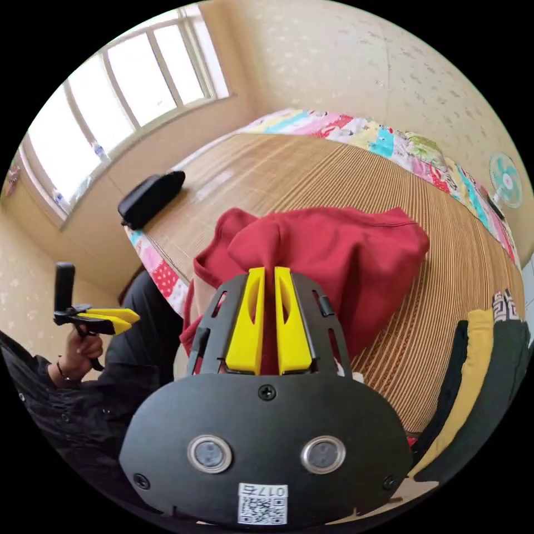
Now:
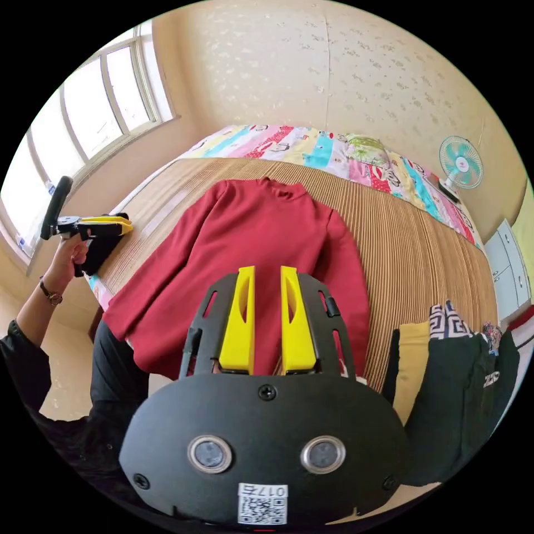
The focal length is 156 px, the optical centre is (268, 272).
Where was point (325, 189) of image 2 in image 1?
[393, 177]
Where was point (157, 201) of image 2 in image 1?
[217, 165]
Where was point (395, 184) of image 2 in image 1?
[453, 188]
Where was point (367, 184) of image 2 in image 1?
[430, 181]
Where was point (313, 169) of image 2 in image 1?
[380, 156]
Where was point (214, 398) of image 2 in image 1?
on the gripper
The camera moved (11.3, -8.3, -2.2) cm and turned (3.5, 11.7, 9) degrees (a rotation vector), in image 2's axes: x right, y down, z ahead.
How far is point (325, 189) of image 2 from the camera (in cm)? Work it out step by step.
Match in image 1: (393, 177)
Lens distortion: too large to triangulate
Estimated depth ≈ 60.6 cm
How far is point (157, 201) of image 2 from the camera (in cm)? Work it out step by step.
Match in image 1: (217, 165)
Lens distortion: too large to triangulate
Estimated depth ≈ 66.8 cm
